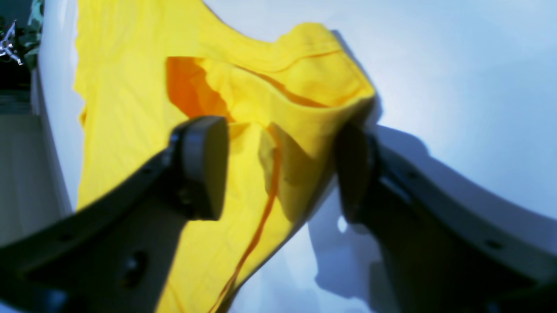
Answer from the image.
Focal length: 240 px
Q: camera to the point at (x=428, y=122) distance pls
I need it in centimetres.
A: 8.8 cm
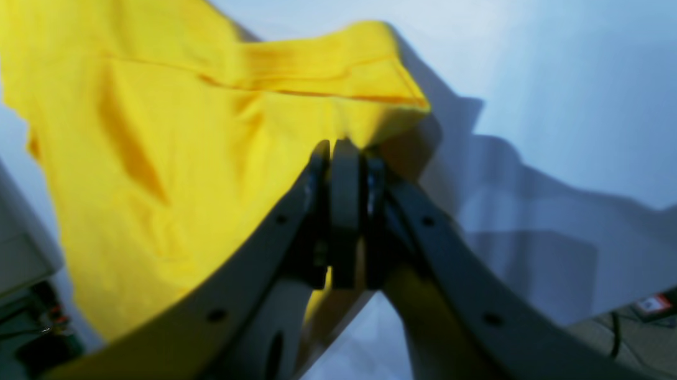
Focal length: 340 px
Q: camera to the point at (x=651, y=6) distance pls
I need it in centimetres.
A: 8.5 cm
